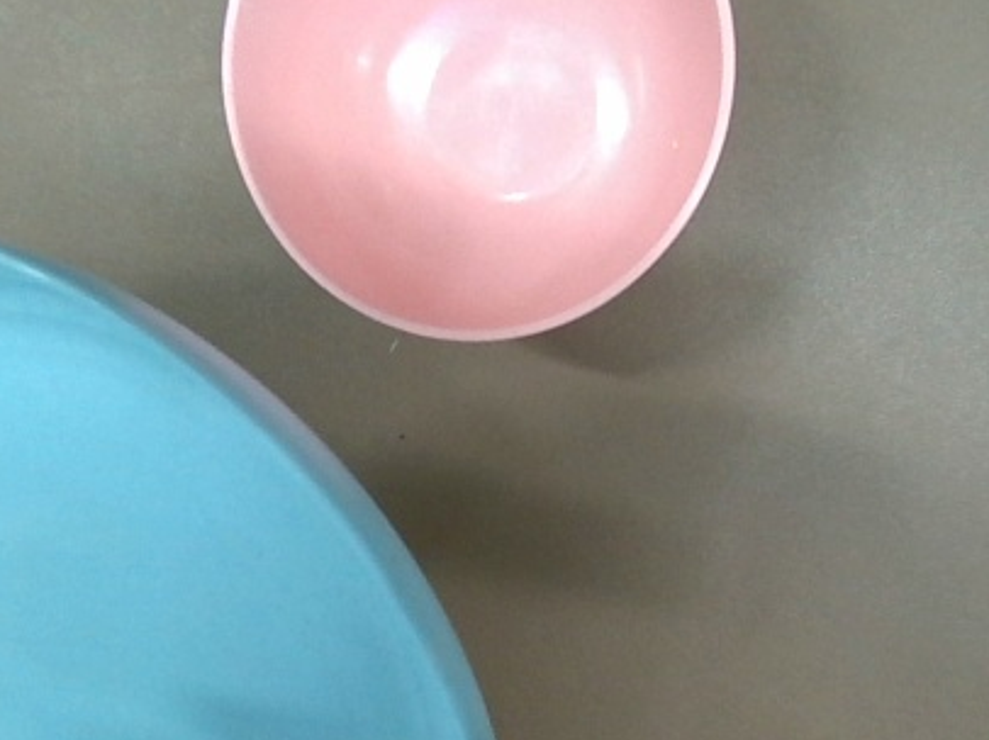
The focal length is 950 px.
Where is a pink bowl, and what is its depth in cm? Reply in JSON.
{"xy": [478, 86], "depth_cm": 28.6}
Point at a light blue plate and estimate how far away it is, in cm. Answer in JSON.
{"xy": [127, 677], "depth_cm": 19.3}
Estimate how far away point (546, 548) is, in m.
0.32
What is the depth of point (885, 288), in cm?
29.0
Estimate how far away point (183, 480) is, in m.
0.16
